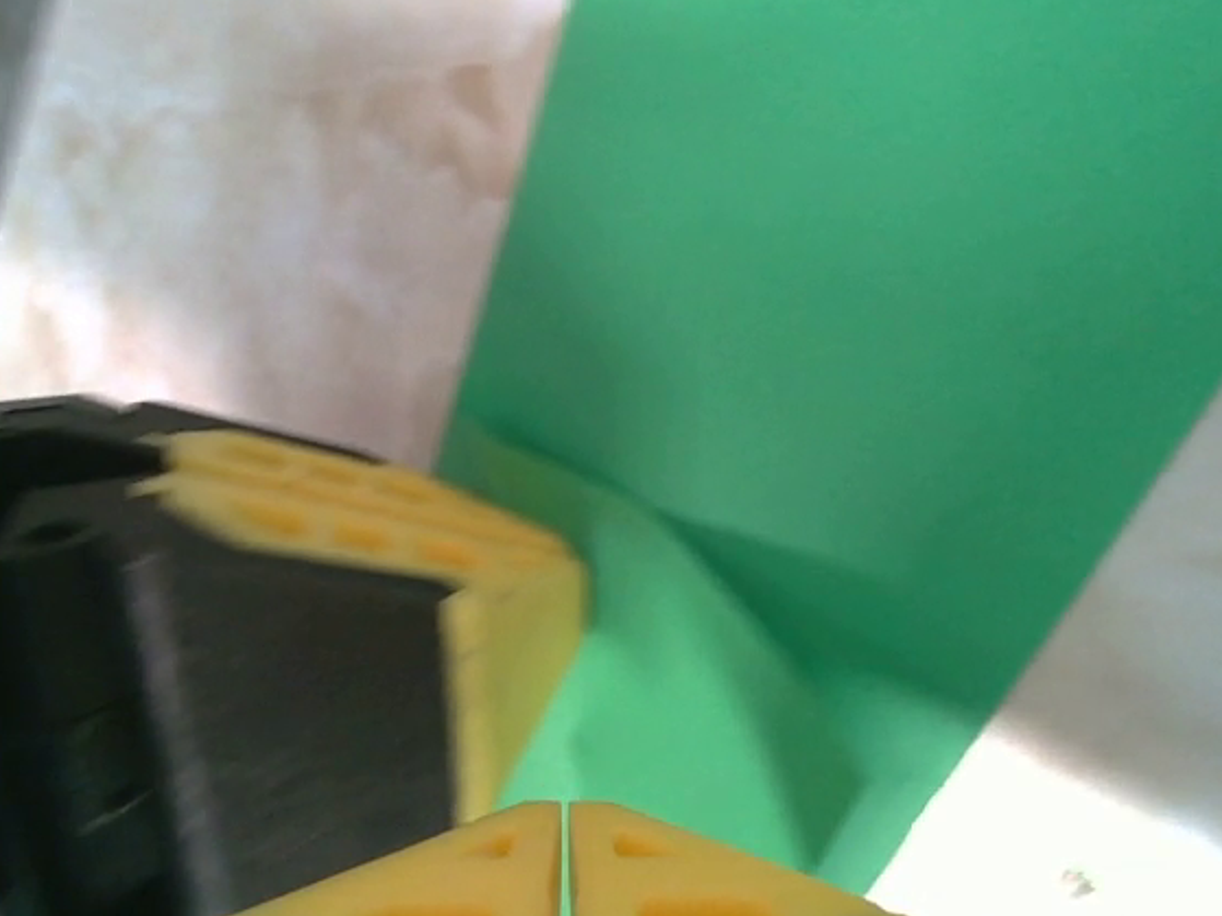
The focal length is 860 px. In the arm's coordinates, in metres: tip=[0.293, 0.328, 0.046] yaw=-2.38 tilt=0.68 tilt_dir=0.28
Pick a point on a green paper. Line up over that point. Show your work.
Green paper: pixel (875, 278)
Going straight down, the gripper lands at: (726, 722)
Gap right in the image ≈ 0.019 m
Gap up in the image ≈ 0.062 m
Image right, in the arm's axes = (cos(yaw), sin(yaw)) = (cos(-2.38), sin(-2.38)) = (-0.724, -0.690)
Image up, in the arm's axes = (-sin(yaw), cos(yaw)) = (0.690, -0.724)
Move = gap right × image right + gap up × image up = 0.019 × (-0.724, -0.690) + 0.062 × (0.690, -0.724) = (0.029, -0.058) m
New position = tip + move = (0.293, 0.328) + (0.029, -0.058) = (0.322, 0.270) m
Length of the move = √(0.029² + (-0.058)²) = 0.065 m
Lined up before moving (within 0.02 m)? 0.065 ≥ 0.02, so no
